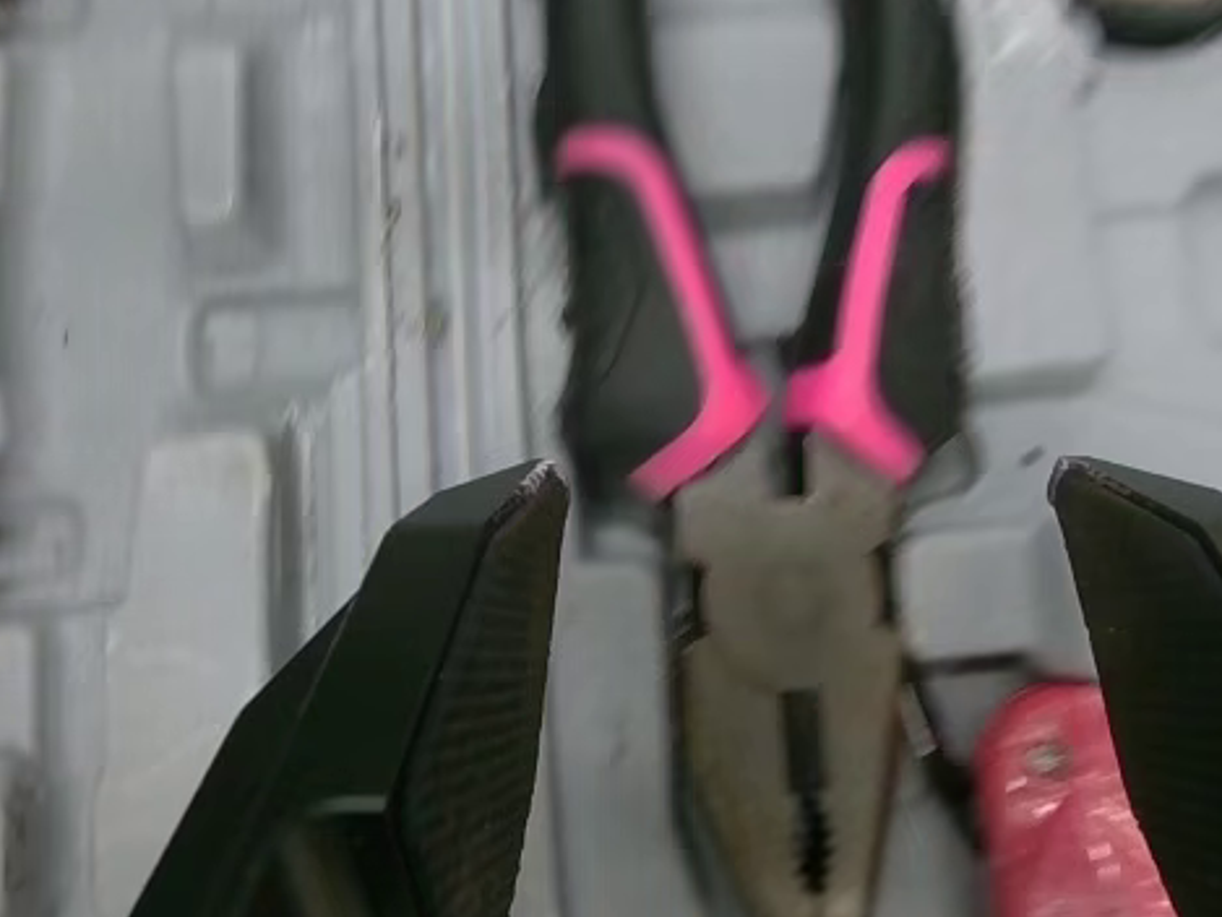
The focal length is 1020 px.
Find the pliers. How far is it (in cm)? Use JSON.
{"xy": [782, 506], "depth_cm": 12.2}
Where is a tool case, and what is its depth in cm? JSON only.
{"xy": [241, 300], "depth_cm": 13.5}
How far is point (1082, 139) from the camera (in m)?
0.132
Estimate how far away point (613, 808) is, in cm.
11.9
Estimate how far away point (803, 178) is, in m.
0.140
